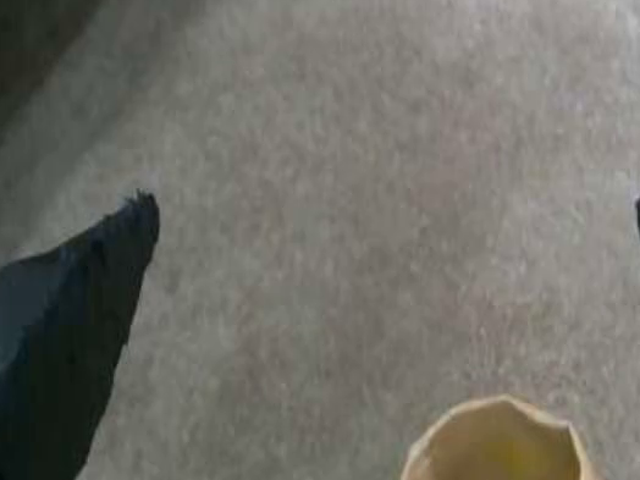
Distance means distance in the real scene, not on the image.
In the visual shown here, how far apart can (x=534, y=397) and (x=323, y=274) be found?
0.136 metres

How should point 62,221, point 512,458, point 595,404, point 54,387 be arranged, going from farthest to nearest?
point 62,221
point 595,404
point 512,458
point 54,387

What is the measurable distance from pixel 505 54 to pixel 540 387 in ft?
0.549

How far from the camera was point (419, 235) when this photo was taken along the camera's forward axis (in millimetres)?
349

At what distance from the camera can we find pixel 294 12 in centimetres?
47.1

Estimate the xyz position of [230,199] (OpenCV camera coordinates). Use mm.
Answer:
(-62, -21, 421)

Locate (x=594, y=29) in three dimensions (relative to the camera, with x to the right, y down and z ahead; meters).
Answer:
(0.169, -0.097, 0.353)

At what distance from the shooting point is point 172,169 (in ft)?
1.502

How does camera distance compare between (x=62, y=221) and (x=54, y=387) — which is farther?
(x=62, y=221)

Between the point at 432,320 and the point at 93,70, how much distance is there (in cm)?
38.2

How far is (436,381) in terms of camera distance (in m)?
0.312

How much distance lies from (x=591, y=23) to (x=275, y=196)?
219mm

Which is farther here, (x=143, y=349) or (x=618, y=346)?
(x=143, y=349)

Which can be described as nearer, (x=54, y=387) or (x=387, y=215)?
(x=54, y=387)

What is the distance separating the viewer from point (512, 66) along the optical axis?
0.368m

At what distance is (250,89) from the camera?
456 millimetres

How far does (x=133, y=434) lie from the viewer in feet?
1.244

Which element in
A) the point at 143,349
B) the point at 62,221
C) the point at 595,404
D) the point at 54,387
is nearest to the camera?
the point at 54,387

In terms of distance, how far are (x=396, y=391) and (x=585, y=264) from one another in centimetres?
11.2

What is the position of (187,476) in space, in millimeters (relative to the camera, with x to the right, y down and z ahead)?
(-76, 103, 352)

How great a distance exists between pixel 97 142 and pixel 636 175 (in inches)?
16.19

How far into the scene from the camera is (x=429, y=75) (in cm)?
39.1

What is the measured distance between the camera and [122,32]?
1.826 ft
